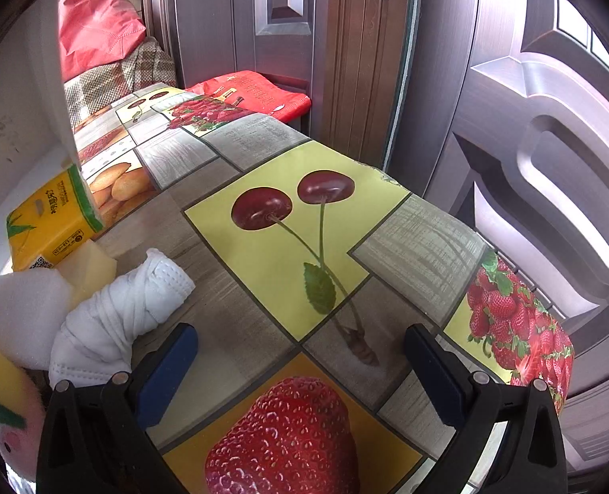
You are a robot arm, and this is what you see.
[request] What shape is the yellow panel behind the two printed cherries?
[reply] Square
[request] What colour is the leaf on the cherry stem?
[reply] Green
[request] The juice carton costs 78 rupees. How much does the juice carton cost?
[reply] The juice carton costs 78 rupees.
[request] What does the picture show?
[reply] A robot gripper is over a table with a fruit-patterned cover, with a rolled white cloth, a yellow juice carton and other items on the left and red packages at the back.
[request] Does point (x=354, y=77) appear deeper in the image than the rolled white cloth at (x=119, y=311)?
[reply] Yes.
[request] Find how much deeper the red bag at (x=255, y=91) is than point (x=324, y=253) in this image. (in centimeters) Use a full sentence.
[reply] Along the optical axis, the red bag at (x=255, y=91) is offset behind point (x=324, y=253) by 38.6 cm.
